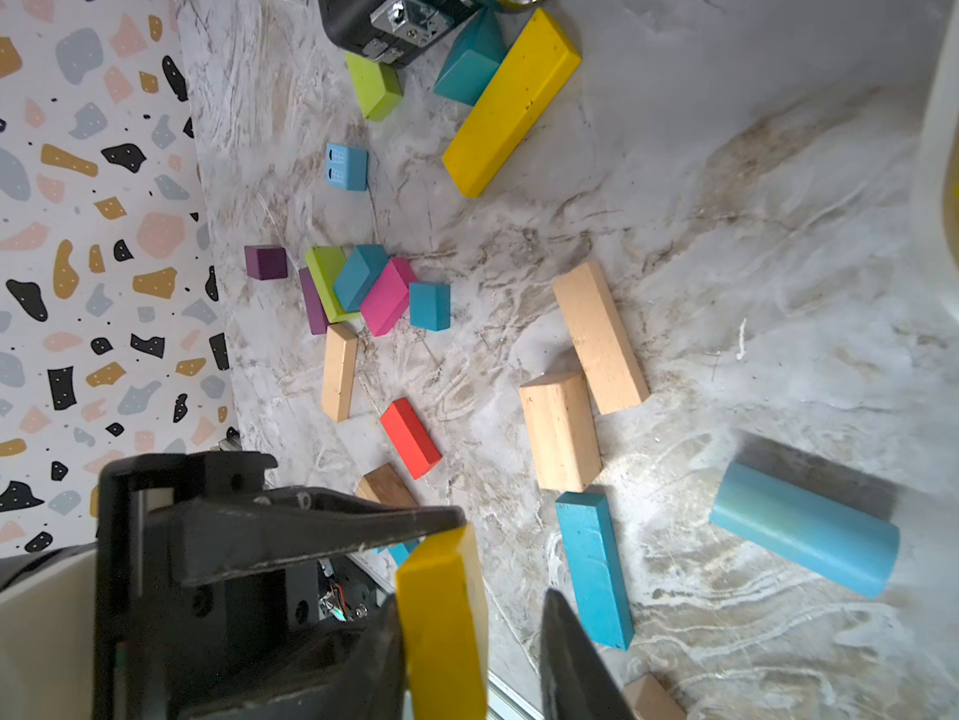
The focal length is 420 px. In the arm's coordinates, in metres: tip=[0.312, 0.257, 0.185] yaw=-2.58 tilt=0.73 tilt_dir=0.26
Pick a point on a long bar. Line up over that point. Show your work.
Long bar: pixel (510, 101)
Spot straight below the gripper: (477, 615)
Error right in the picture ≈ -0.102 m (measured parallel to the ground, though from here the point appears right of the landing spot)
Error up in the picture ≈ 0.147 m
Picture right, in the arm's axes = (cos(yaw), sin(yaw)) = (cos(-2.58), sin(-2.58)) = (-0.846, -0.533)
Picture up, in the arm's axes = (-sin(yaw), cos(yaw)) = (0.533, -0.846)
Move = error right * picture right + error up * picture up = -0.102 * (-0.846, -0.533) + 0.147 * (0.533, -0.846) = (0.165, -0.070) m
Target = tip + move = (0.312, 0.257) + (0.165, -0.070) = (0.477, 0.187) m
Length of the move = sqrt(0.165^2 + (-0.070)^2) = 0.179 m
Lined up already (within 0.02 m)? 0.179 >= 0.02, so no
